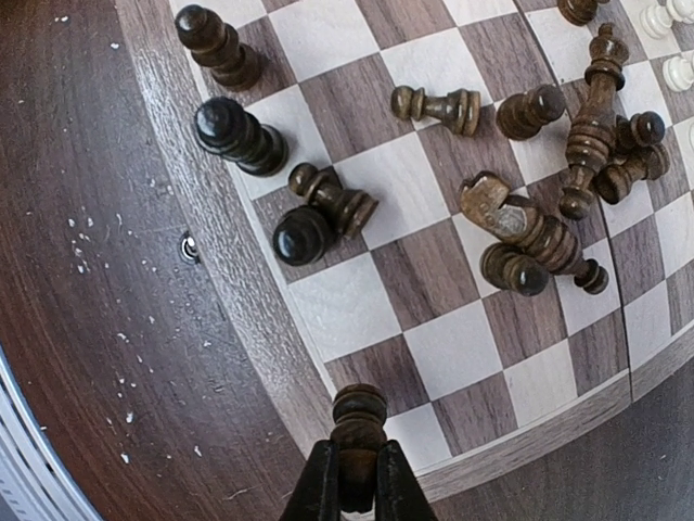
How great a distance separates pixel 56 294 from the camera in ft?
0.488

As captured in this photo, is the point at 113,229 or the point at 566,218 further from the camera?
the point at 113,229

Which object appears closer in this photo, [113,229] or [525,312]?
[525,312]

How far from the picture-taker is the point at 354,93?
0.113 metres

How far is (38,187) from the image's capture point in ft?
0.463

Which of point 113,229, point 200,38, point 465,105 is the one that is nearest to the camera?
point 200,38

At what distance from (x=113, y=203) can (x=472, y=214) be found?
0.492ft

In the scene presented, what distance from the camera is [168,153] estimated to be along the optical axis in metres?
0.117

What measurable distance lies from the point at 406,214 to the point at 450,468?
0.346 ft

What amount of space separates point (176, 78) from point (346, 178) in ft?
0.241

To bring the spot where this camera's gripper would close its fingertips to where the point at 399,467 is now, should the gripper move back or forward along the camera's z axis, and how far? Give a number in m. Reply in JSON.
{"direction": "back", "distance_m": 0.017}

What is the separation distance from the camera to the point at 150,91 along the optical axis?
11.3 centimetres

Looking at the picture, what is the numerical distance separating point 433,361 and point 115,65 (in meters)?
0.191

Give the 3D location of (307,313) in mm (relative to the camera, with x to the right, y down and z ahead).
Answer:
(-15, 19, 124)

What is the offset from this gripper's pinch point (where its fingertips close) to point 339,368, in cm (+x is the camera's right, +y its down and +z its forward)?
(-0.6, -1.5, 3.5)

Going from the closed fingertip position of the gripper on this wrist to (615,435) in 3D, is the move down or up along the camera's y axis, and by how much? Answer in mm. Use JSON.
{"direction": "down", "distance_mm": 50}

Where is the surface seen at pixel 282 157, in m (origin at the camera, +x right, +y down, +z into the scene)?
(-0.022, -0.031, 0.110)

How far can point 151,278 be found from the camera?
0.147 meters

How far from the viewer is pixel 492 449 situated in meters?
0.132

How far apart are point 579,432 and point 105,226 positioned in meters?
0.236

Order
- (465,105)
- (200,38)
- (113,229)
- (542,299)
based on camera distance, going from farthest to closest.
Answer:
(113,229)
(542,299)
(465,105)
(200,38)

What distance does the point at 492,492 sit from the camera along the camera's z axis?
0.538 feet

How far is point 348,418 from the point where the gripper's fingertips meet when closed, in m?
0.011

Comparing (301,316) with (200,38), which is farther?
(301,316)

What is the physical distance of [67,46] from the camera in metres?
0.131

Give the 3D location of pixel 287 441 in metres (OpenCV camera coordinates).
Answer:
(-0.031, 0.087, 0.158)

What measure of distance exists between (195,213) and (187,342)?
0.065 meters
